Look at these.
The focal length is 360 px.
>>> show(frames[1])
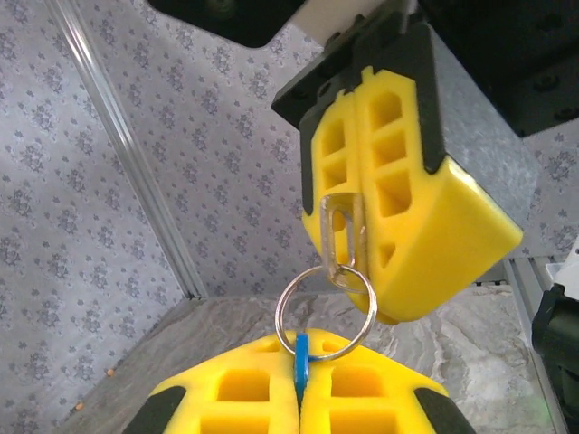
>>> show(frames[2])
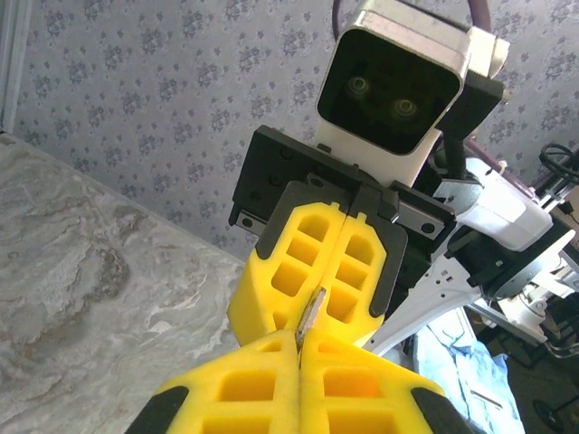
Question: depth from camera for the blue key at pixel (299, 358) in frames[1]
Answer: 7.2 cm

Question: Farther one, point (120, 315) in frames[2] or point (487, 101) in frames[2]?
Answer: point (120, 315) in frames[2]

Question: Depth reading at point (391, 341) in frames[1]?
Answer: 54.8 cm

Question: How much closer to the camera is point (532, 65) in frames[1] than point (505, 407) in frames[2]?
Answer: 70.4 cm

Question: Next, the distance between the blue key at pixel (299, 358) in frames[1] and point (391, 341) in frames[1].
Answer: 52.5 cm

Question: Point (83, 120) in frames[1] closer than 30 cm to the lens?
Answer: no

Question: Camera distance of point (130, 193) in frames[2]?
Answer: 80.1 cm

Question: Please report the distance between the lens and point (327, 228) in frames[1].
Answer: 9.5 cm

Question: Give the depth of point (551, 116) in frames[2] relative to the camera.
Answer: 62.9 cm

